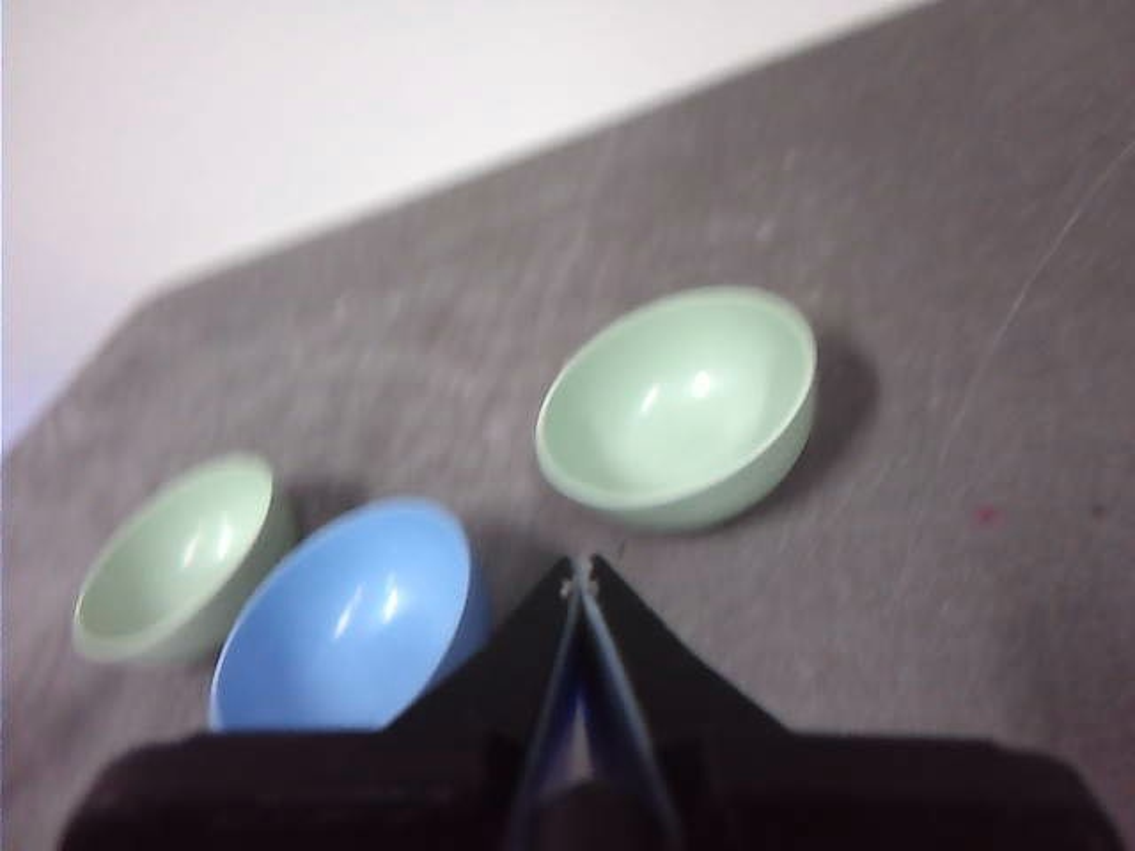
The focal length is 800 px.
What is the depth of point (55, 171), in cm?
93.2
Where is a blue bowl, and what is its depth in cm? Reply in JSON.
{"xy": [373, 610], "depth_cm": 42.7}
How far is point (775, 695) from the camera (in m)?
0.308
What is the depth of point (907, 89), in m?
0.563
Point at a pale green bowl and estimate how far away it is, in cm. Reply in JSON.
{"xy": [676, 417], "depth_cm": 41.3}
